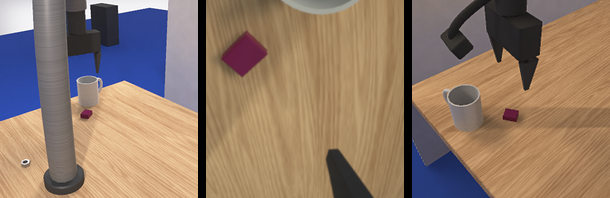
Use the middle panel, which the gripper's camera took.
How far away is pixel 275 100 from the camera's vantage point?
10.19 inches

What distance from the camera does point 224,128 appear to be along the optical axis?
10.53 inches

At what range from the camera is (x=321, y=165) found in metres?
0.331

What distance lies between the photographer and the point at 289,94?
25.8 cm

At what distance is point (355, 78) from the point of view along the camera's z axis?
263 millimetres

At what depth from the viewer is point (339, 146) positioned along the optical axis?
1.036 ft

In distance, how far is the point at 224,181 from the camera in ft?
1.045

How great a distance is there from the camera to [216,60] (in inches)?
8.70

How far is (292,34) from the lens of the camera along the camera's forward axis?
0.222 metres
